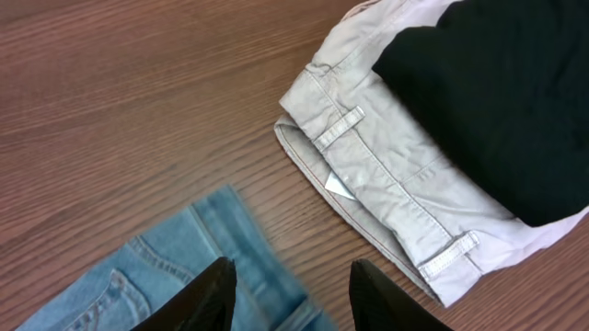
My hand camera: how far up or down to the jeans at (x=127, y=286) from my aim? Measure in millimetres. Should be 132 mm down.
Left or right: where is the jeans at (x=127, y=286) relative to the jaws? My answer: left.
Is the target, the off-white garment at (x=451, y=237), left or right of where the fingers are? I'd say right.
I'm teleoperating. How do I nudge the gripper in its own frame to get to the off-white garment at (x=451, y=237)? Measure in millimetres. You'd move 129 mm right, 83 mm down and 123 mm forward.
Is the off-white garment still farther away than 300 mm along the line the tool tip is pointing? No
